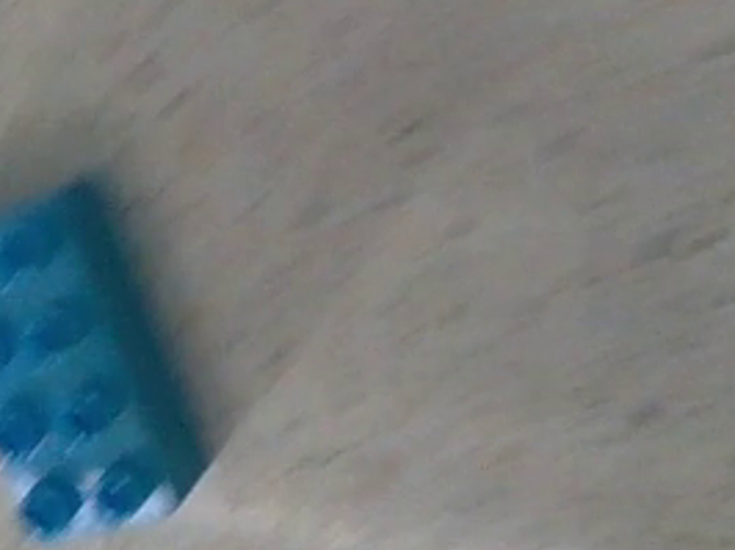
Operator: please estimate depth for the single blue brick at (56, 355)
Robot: 0.197 m.
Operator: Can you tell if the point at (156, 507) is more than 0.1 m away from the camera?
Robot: yes
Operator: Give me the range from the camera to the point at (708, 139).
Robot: I'd say 0.183 m.
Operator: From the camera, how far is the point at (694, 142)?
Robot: It's 0.183 m away.
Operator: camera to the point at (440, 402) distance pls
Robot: The point at (440, 402) sits about 0.208 m away.
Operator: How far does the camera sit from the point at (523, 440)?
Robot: Approximately 0.207 m.
